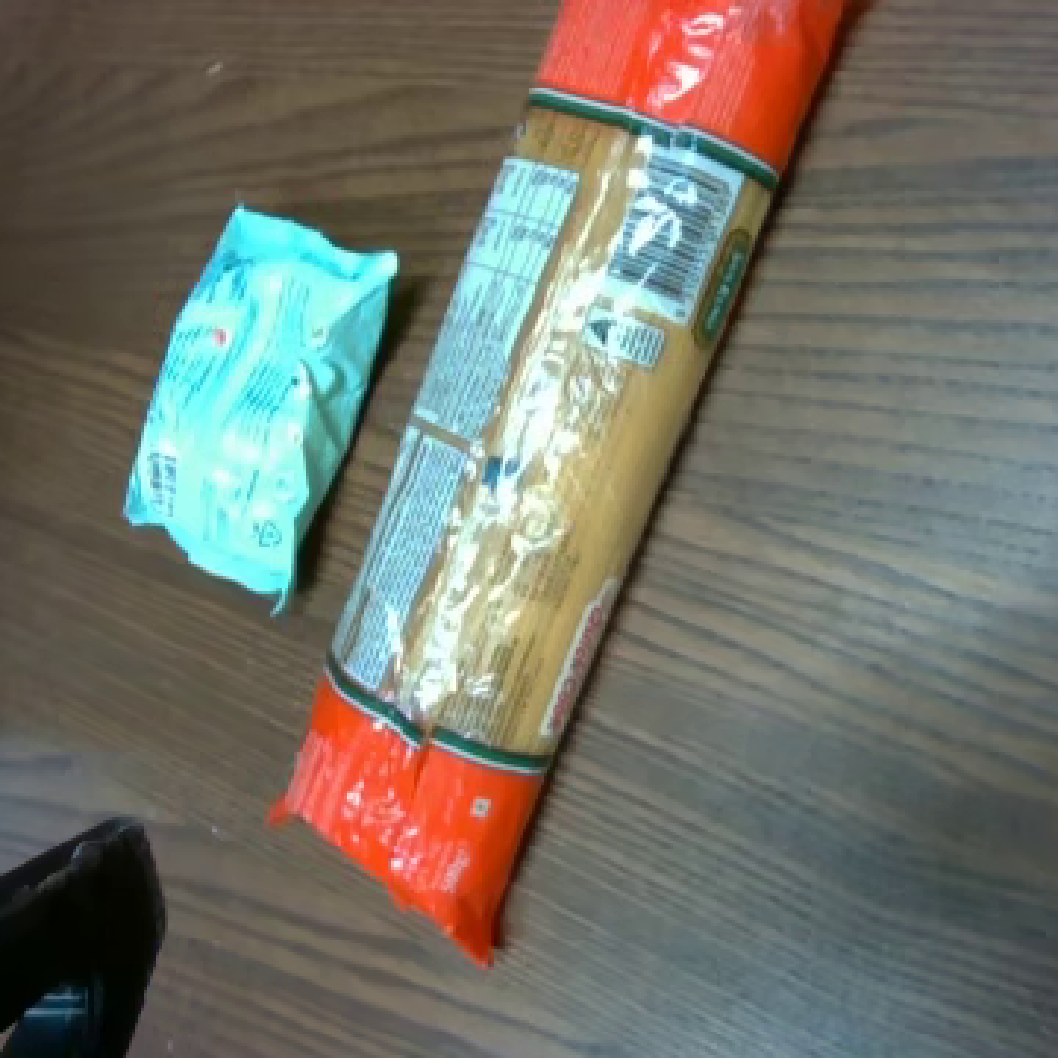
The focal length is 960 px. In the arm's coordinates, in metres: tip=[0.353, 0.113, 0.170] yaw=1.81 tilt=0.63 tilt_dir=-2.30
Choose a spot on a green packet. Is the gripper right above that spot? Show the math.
Green packet: at (260, 392)
Where the gripper would land: (870, 702)
Offset right in the picture ≈ -0.199 m
Offset up in the picture ≈ 0.098 m
Picture right, in the arm's axes = (cos(yaw), sin(yaw)) = (cos(1.81), sin(1.81)) = (-0.237, 0.972)
Picture up, in the arm's axes = (-sin(yaw), cos(yaw)) = (-0.972, -0.237)
Move = offset right × picture right + offset up × picture up = -0.199 × (-0.237, 0.972) + 0.098 × (-0.972, -0.237) = (-0.048, -0.217) m
New position = tip + move = (0.353, 0.113) + (-0.048, -0.217) = (0.305, -0.104) m
Distance to move = √((-0.048)² + (-0.217)²) = 0.222 m
Lined up (within 0.02 m)? 0.222 ≥ 0.02, so no
